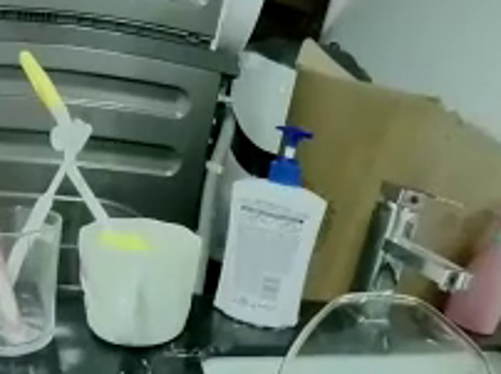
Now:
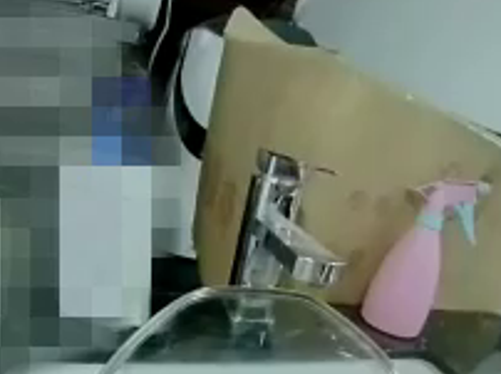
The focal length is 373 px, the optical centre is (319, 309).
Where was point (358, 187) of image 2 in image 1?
[449, 209]
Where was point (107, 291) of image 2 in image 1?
[274, 297]
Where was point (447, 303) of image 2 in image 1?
out of view
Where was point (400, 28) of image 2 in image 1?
[436, 50]
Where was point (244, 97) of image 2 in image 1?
[335, 128]
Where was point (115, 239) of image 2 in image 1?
[287, 255]
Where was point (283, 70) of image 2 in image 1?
[385, 111]
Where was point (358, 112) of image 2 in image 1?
[454, 150]
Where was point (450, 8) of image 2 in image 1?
[484, 33]
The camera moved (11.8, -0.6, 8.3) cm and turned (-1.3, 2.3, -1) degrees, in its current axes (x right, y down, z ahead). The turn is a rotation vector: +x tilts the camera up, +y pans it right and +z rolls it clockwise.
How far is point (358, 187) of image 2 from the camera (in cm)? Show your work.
In image 1: (449, 209)
Lens distortion: too large to triangulate
Depth ≈ 41.3 cm
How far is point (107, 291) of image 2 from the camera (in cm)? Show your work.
In image 1: (274, 297)
Lens distortion: too large to triangulate
Depth ≈ 29.2 cm
